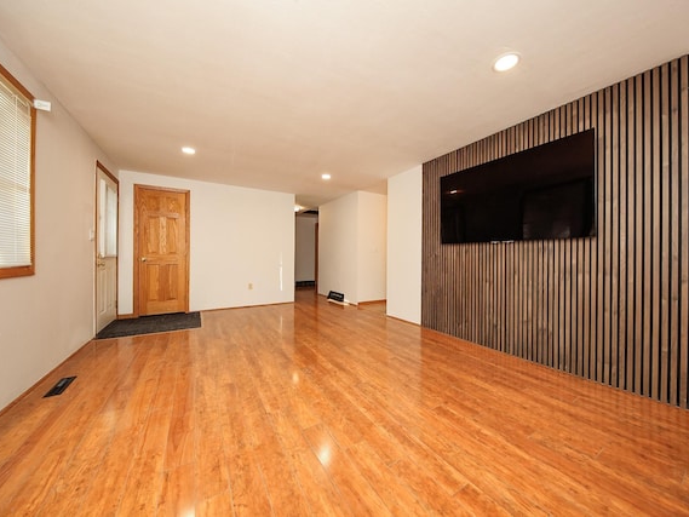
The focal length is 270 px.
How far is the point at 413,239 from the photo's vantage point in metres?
4.54

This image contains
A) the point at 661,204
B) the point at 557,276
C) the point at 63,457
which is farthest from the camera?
the point at 557,276

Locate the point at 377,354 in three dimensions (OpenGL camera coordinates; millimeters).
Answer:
(389, -1091, -3095)

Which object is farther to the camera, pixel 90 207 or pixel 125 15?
pixel 90 207

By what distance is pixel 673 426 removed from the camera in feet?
5.49

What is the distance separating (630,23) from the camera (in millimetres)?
1598

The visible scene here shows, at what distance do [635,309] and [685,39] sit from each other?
1938mm

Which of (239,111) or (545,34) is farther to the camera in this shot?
(239,111)

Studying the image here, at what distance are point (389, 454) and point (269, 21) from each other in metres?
2.66

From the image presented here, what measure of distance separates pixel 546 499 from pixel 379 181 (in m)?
4.88

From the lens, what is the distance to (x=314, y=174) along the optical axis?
16.1 feet

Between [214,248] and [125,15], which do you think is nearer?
[125,15]

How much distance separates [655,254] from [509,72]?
184cm

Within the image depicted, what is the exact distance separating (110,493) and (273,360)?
1.67m

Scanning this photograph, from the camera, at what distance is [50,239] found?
8.57 ft

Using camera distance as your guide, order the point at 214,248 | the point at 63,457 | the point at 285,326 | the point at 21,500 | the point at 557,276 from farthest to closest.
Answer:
1. the point at 214,248
2. the point at 285,326
3. the point at 557,276
4. the point at 63,457
5. the point at 21,500

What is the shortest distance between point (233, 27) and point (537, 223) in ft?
10.1

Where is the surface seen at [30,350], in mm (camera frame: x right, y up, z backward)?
(-2477, -732, -2326)

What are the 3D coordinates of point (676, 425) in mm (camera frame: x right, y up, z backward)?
(2210, -1111, -1684)

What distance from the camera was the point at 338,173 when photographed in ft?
15.9

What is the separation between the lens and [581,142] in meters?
2.38

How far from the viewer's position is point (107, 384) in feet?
8.11

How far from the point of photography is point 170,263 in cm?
525
